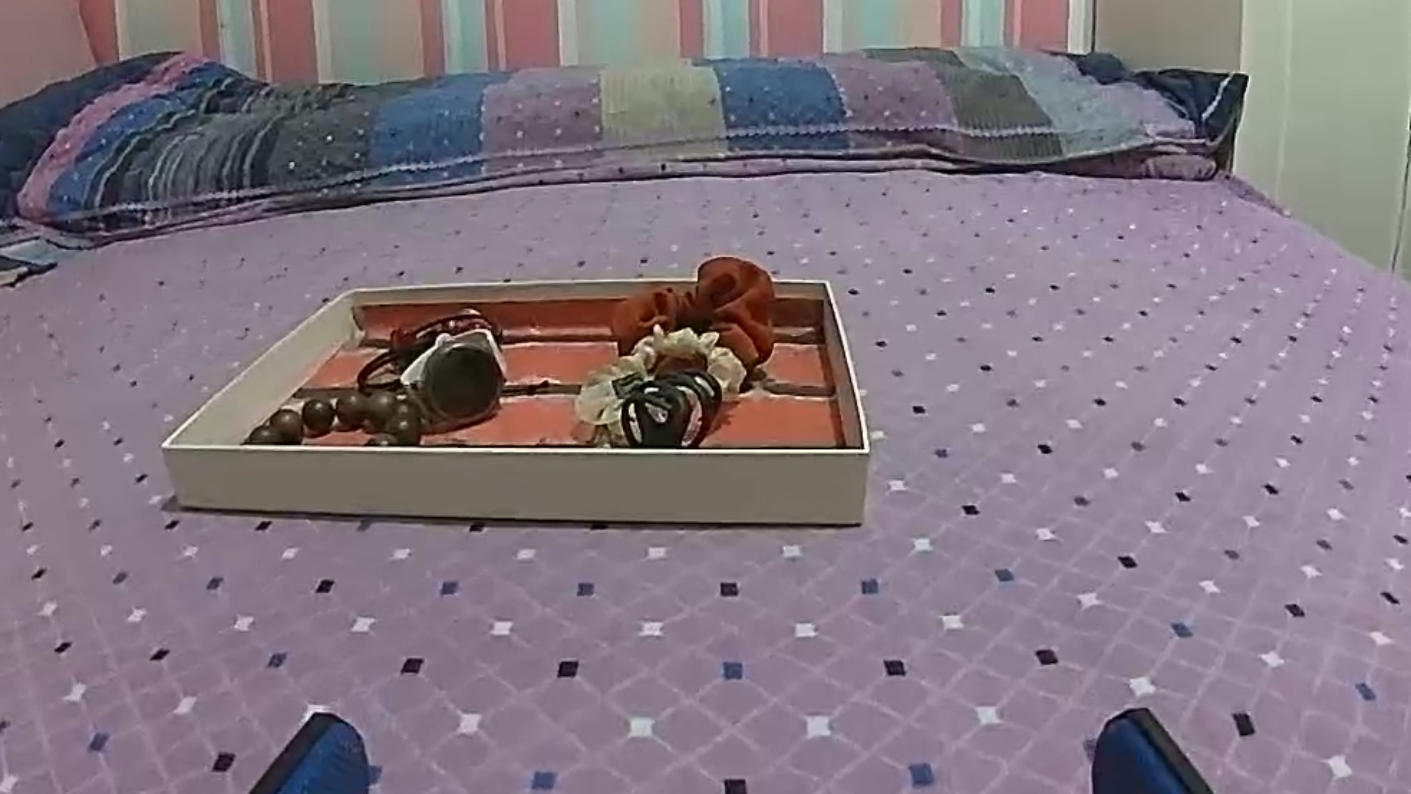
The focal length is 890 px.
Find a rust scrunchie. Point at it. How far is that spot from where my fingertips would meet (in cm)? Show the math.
Where the fingertips would meet: at (725, 718), depth: about 12.9 cm
Rust scrunchie: at (734, 300), depth: about 48.2 cm
Ahead = object depth - fingertip depth = 48.2 - 12.9 = 35.3 cm
Right of the fingertips: about 0.8 cm
Down from the fingertips: about -13.1 cm
Distance = sqrt(ahead^2 + right^2 + down^2) = sqrt(35.3^2 + 0.8^2 + (-13.1)^2) = 37.7 cm
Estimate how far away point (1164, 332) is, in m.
0.563
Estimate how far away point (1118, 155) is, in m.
1.155
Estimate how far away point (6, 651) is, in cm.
27.0
